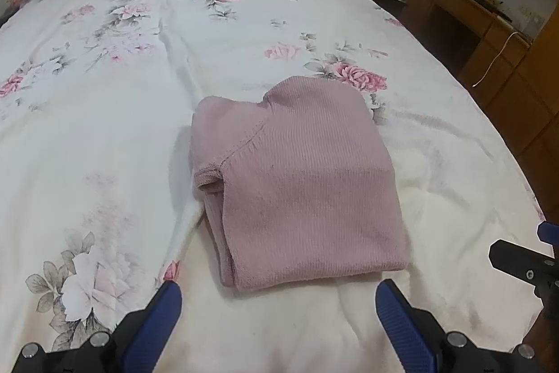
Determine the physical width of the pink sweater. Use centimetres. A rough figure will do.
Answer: Looks like 23 centimeters.
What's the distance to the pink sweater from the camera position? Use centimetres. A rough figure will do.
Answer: I'd say 29 centimeters.
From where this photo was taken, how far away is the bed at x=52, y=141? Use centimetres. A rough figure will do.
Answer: Close to 33 centimeters.
